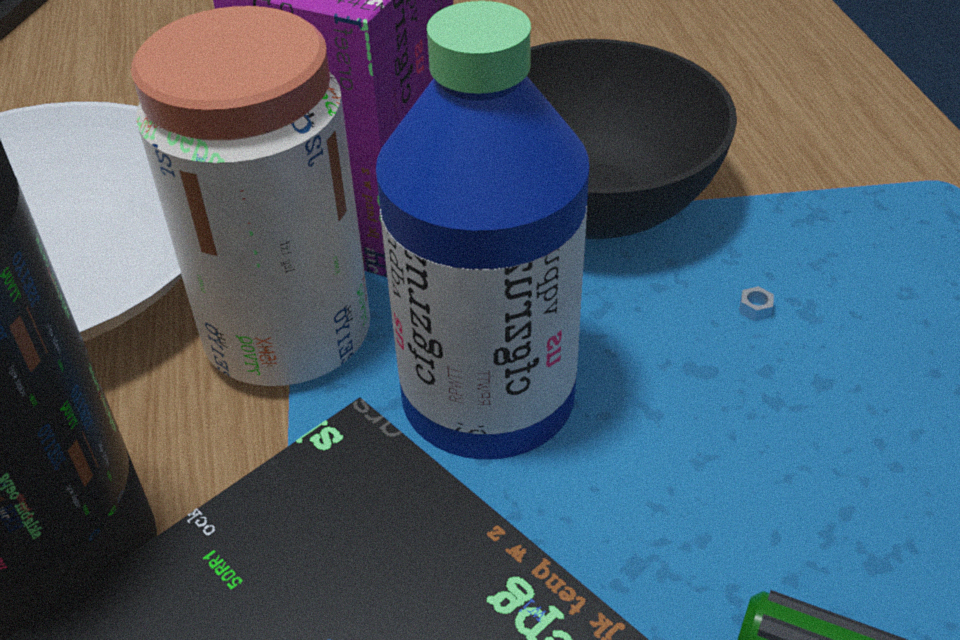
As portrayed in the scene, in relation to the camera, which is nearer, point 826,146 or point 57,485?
point 57,485

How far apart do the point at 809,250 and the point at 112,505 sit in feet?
1.02

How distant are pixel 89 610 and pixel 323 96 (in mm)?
179

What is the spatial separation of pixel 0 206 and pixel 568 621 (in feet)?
0.64

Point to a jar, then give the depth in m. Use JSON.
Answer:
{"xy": [256, 190], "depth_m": 0.347}

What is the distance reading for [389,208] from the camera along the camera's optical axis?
329mm

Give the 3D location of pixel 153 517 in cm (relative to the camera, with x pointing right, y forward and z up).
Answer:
(-11.6, 37.6, -7.0)

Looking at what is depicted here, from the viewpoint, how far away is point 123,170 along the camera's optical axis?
50.7cm

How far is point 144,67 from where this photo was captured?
1.120 ft

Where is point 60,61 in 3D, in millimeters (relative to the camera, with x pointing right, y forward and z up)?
(-242, 608, 149)

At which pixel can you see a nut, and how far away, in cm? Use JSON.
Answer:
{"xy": [758, 298], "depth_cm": 44.6}

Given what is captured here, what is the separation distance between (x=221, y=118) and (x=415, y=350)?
10.0 centimetres

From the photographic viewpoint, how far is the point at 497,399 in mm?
368

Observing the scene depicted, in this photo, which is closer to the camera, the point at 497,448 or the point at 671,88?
the point at 497,448

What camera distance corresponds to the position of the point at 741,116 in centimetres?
55.3

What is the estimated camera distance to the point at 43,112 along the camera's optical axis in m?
0.51

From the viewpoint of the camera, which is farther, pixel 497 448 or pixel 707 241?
pixel 707 241

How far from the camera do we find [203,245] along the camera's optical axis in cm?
36.5

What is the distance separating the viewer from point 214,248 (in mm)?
365
